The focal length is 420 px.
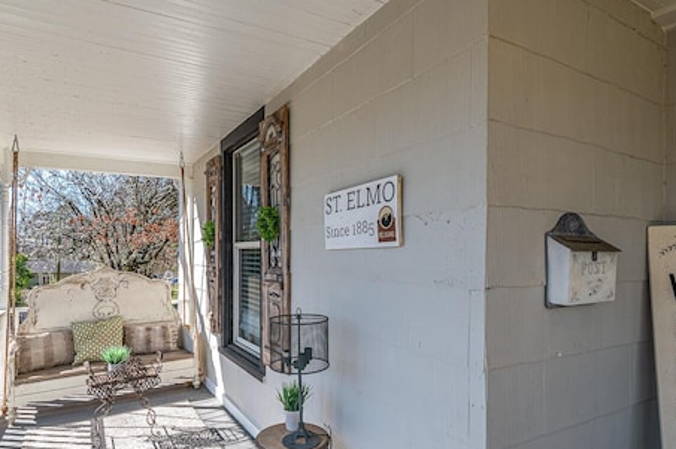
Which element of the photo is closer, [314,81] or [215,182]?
[314,81]

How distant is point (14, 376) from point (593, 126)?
4628mm

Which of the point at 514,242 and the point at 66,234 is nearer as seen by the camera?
the point at 514,242

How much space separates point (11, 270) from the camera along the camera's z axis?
382 centimetres

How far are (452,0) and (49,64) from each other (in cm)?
222

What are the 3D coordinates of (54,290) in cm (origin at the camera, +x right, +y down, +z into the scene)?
(-298, 70, 432)

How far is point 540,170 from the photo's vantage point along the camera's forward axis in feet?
5.00

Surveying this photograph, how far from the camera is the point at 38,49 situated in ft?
7.45

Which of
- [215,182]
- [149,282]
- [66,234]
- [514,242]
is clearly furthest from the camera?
[66,234]

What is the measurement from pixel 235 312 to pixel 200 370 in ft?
3.38

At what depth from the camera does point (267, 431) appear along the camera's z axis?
2131mm

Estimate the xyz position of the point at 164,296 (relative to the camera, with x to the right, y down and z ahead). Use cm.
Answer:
(-208, 87, 496)

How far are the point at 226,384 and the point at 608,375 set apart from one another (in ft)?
10.3

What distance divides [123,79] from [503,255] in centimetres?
245

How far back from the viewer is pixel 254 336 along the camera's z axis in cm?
353

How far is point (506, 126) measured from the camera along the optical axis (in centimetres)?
144

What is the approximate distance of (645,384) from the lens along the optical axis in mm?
1833

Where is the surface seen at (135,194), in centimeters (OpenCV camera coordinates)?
(-390, -54, 808)

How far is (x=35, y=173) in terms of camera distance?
25.7ft

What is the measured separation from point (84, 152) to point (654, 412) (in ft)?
16.8

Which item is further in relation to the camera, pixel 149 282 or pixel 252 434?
pixel 149 282

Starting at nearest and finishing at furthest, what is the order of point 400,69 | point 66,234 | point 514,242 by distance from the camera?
1. point 514,242
2. point 400,69
3. point 66,234

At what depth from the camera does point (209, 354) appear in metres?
4.31
